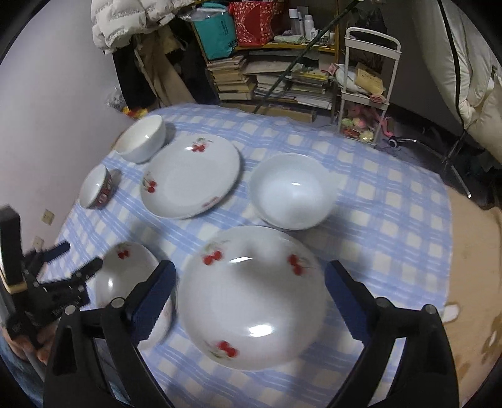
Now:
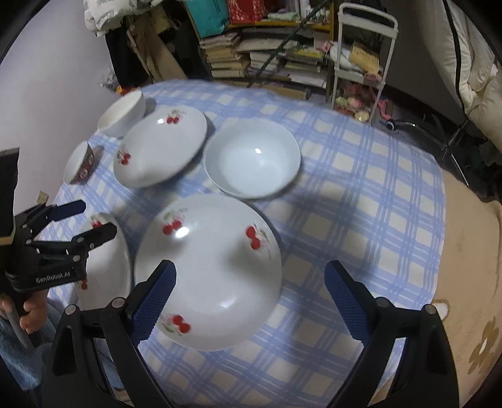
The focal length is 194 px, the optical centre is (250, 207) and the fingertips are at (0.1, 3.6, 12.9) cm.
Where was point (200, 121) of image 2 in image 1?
[230, 151]
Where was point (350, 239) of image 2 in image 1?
[378, 259]
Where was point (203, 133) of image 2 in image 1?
[236, 165]
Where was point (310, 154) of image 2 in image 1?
[337, 184]
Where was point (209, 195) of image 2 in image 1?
[252, 227]
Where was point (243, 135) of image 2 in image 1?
[279, 169]
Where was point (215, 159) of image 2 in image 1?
[255, 191]
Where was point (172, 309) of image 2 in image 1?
[217, 336]
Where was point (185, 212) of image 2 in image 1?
[228, 243]
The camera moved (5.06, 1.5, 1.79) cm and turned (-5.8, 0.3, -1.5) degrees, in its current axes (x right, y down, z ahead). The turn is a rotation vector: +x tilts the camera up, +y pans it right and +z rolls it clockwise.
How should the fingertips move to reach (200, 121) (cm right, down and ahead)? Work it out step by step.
In image 1: (230, 151)
Lens distortion: too large to triangulate
Depth by eye: about 29.9 cm
Right of the camera: about -8.5 cm
Down from the camera: about -14.7 cm
Offset = (right, down, depth) - fingertips = (-8.5, -14.7, 29.9) - (0.1, 3.6, 12.9) = (-8.6, -18.3, 17.0) cm
Between the fingers? no
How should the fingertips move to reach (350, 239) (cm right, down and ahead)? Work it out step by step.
In image 1: (378, 259)
Lens distortion: too large to triangulate
Depth by eye: about 20.0 cm
Right of the camera: about 11.6 cm
Down from the camera: about 3.7 cm
Offset = (right, down, depth) - fingertips = (11.6, 3.7, 20.0) - (0.1, 3.6, 12.9) = (11.5, 0.1, 7.1) cm
Between the fingers? no
